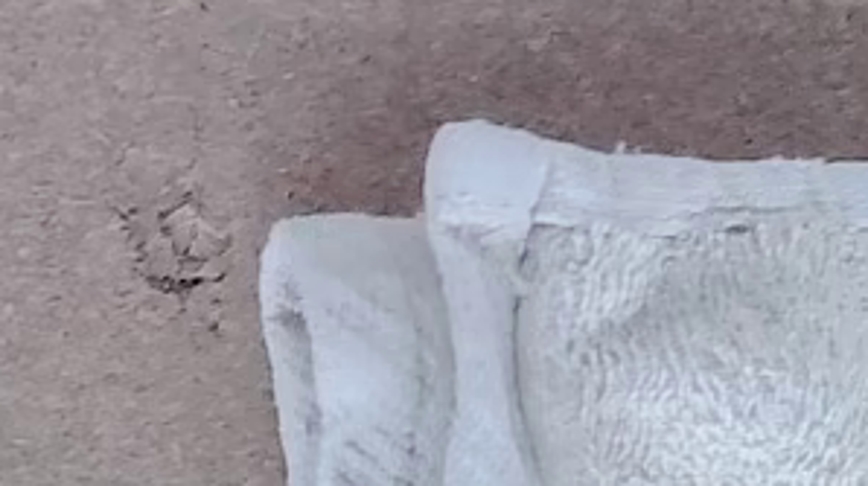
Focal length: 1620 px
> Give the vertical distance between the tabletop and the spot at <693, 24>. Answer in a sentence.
Measured up from the tabletop, the spot at <693, 24> is at 0.0 centimeters.
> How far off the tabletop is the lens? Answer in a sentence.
The camera is 20.6 centimeters above the tabletop.
